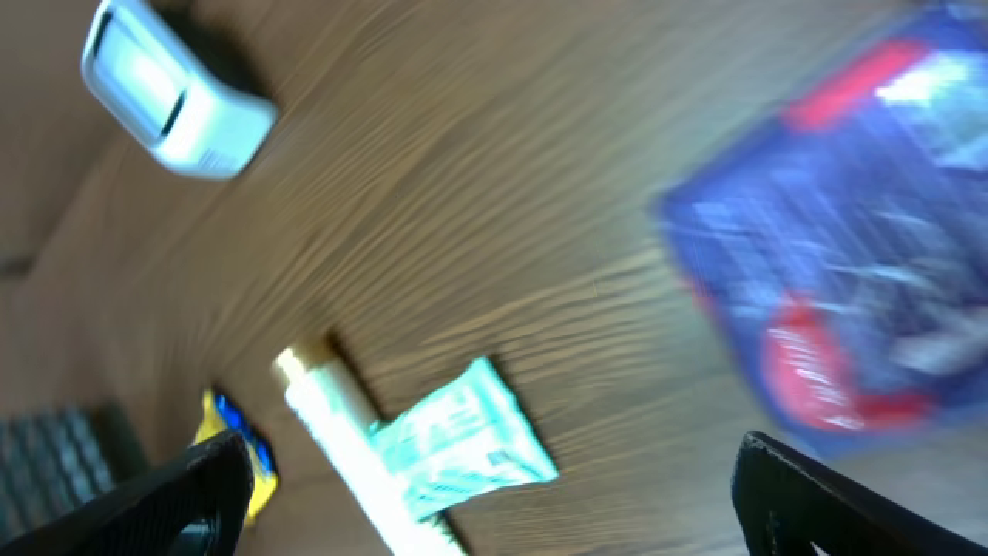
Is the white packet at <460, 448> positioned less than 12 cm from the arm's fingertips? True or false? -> false
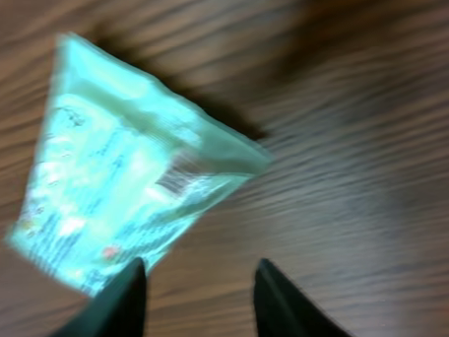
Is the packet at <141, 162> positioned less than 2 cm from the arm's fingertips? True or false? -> false
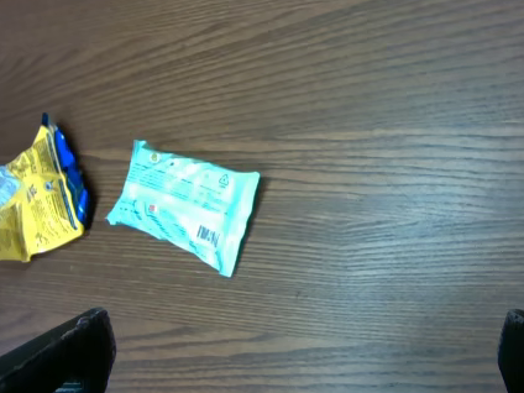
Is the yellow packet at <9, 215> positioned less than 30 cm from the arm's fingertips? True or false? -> false
